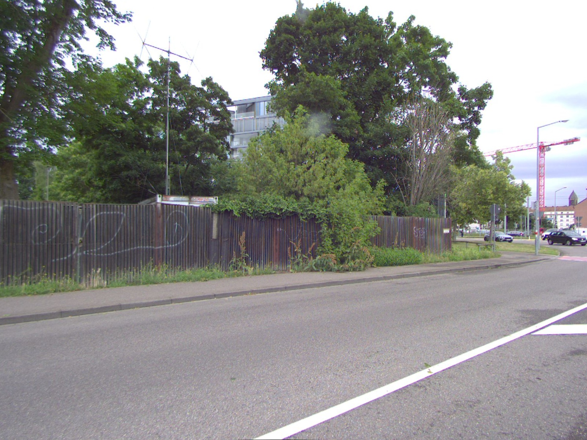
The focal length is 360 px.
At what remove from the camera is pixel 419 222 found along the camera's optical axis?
17.8 meters

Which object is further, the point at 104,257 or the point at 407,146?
the point at 407,146

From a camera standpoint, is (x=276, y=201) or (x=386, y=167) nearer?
(x=276, y=201)

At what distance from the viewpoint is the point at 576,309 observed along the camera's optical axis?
23.0ft

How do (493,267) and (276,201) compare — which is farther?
(493,267)

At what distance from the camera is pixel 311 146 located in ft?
53.3

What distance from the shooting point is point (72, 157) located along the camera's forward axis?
39.8m

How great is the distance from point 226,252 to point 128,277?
301cm

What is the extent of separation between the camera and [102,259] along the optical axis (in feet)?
29.2

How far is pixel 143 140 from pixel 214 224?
22652 mm

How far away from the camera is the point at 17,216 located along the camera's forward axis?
775 centimetres

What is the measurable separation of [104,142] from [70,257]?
64.8ft

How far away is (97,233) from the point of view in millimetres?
8837

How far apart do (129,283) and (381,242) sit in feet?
35.0

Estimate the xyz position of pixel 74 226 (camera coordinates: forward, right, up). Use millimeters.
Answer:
(8522, -5297, -148)

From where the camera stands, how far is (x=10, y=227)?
773cm

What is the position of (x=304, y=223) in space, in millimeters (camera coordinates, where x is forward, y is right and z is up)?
(13155, 385, -124)

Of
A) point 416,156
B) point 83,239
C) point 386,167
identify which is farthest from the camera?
point 386,167

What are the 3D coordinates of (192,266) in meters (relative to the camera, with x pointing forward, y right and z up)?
(10.37, -2.92, -1.30)

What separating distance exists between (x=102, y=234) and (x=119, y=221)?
0.51 metres

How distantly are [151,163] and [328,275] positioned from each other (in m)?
19.0

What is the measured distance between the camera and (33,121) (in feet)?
43.2

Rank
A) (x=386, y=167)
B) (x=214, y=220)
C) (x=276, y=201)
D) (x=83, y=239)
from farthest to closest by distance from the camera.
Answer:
(x=386, y=167)
(x=276, y=201)
(x=214, y=220)
(x=83, y=239)
